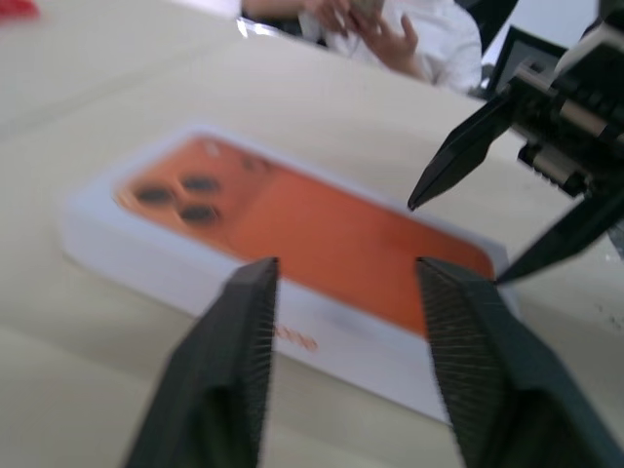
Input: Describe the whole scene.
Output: A white box with a picture of an orange phone on its lid lies on a pale tabletop. Dark gripper fingers reach in from the bottom of the view, and another dark gripper is at the right, close to the box. In the background, a person in a white top is holding something in their hands.
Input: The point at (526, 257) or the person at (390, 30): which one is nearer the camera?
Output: The point at (526, 257) is nearer.
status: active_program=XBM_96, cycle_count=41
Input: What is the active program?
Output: XBM_96
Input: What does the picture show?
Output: A white box with an orange phone pictured on top sits on a pale table between dark robot grippers, with a person in white behind.
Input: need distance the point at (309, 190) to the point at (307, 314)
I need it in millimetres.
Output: 70 millimetres
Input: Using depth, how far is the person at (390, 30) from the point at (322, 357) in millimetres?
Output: Just about 841 millimetres.
